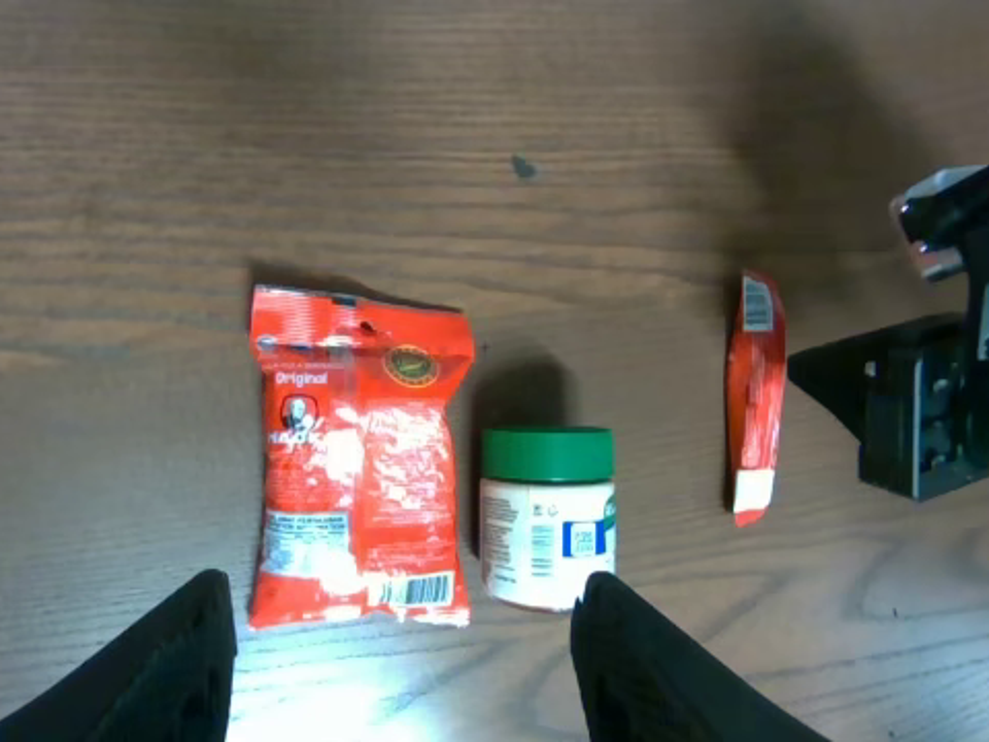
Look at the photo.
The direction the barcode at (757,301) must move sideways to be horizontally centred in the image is left.
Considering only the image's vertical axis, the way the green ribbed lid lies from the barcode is down.
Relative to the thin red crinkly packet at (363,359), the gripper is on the right.
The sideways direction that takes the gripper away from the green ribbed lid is left.
